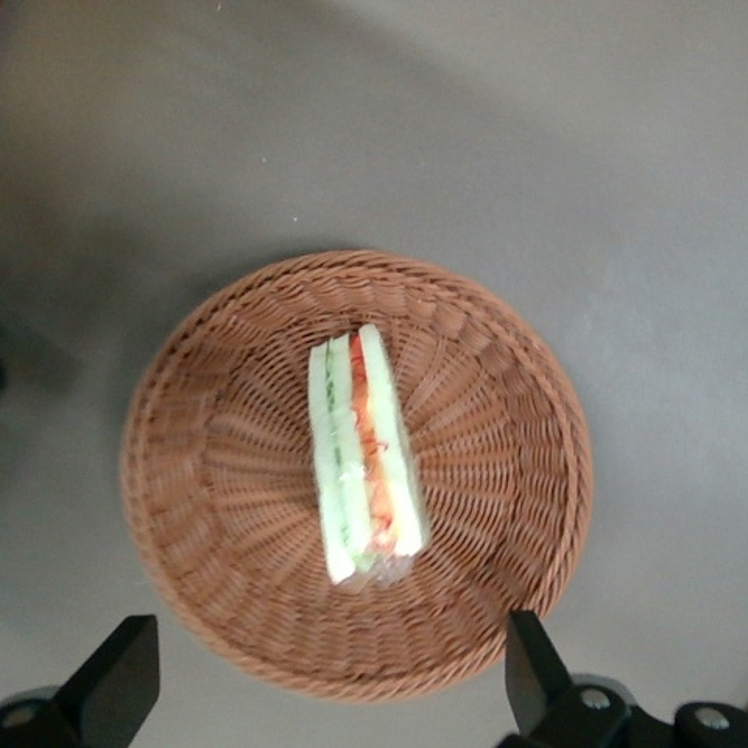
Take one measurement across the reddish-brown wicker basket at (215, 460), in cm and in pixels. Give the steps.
Physical span ≈ 28.7 cm
Edge pixels: (192, 629), (520, 320)
Span in pixels = √((520 − 192)² + (629 − 320)²) = 451 px
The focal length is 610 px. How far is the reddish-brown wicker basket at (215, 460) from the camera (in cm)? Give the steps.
Distance = focal length × physical span ÷ span in pixels = 610 × 28.7 ÷ 451 = 38.8 cm
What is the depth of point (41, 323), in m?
0.41
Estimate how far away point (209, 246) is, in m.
0.40
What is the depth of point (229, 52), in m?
0.38
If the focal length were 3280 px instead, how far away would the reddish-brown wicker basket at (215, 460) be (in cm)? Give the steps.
Distance = focal length × physical span ÷ span in pixels = 3280 × 28.7 ÷ 451 = 208.7 cm
